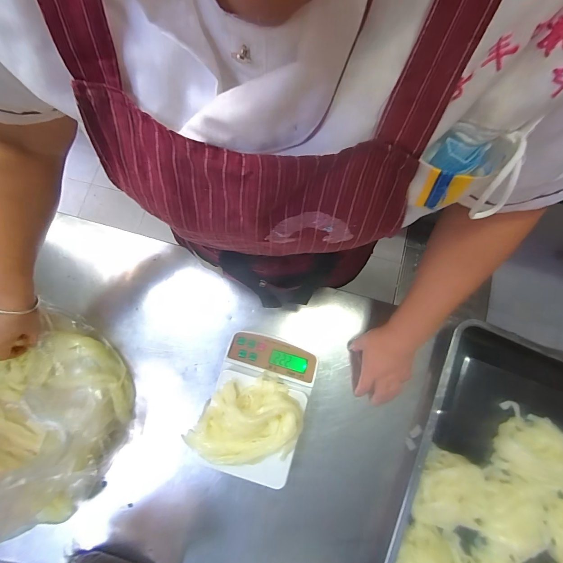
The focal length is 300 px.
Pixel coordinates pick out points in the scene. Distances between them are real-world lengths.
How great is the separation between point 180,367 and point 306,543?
0.348 meters

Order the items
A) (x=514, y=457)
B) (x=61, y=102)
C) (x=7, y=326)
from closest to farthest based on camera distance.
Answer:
(x=61, y=102)
(x=7, y=326)
(x=514, y=457)

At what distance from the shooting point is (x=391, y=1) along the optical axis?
0.488ft

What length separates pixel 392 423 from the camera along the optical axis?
20.42 inches

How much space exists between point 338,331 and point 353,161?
40.3cm

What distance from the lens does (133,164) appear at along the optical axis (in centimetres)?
20.9

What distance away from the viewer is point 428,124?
0.162 m

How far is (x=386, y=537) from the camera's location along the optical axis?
1.501ft

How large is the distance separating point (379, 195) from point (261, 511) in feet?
1.748

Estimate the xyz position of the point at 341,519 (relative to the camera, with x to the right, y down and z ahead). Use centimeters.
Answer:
(9.8, 38.8, 48.5)

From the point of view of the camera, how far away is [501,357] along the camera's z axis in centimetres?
53.5

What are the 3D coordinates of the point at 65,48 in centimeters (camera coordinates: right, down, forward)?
(-11.6, -12.5, 16.0)

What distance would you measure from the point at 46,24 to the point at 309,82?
0.136 m

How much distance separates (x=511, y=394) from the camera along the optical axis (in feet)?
1.694

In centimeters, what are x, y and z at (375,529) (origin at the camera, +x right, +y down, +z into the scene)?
(14.9, 39.3, 47.1)

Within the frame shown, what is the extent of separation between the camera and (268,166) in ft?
0.601

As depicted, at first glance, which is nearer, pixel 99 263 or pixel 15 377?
pixel 15 377

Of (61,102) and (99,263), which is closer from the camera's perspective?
(61,102)

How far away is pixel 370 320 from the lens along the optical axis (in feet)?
1.779

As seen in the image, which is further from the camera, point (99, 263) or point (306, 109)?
point (99, 263)

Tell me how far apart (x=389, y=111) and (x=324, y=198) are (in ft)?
0.212

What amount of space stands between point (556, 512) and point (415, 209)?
1.956ft

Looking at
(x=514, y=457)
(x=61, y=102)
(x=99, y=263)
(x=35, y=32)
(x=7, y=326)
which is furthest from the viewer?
(x=99, y=263)
